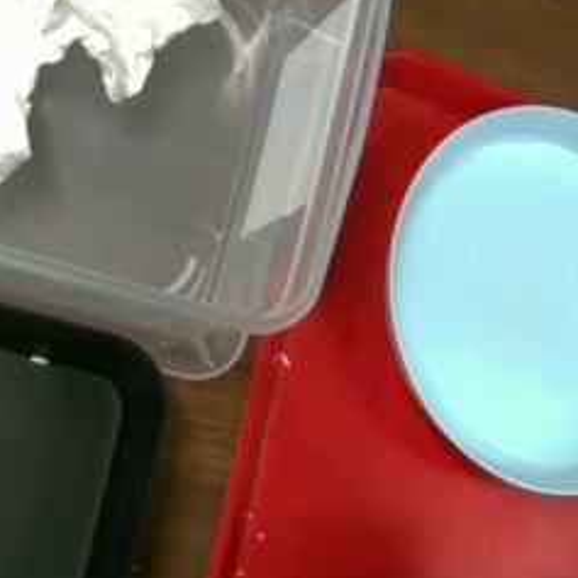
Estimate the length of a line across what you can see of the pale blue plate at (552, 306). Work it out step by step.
Real size ≈ 18.5 cm
Edges: (551, 108), (551, 491)
Size in the image = 491 - 108 = 383 px
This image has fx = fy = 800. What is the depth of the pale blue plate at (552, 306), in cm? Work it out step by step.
Depth = focal length * real size / size in the image = 800 * 18.5 / 383 = 38.6 cm
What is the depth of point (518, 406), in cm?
38.0
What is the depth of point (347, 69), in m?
0.260
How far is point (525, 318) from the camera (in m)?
0.386
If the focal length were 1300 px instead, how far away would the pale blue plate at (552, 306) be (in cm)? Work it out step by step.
Depth = focal length * real size / size in the image = 1300 * 18.5 / 383 = 62.8 cm
